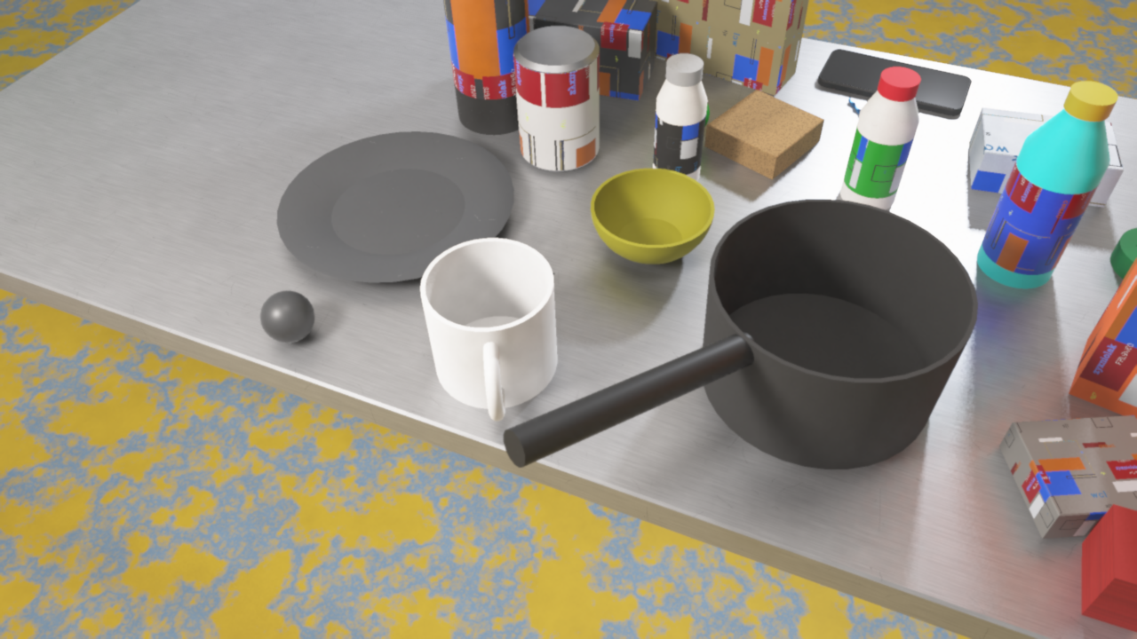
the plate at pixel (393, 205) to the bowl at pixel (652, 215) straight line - 0.229 m
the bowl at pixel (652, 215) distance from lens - 0.765 m
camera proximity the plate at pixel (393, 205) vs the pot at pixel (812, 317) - the pot
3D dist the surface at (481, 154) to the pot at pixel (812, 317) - 0.335 m
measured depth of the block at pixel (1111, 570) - 0.493 m
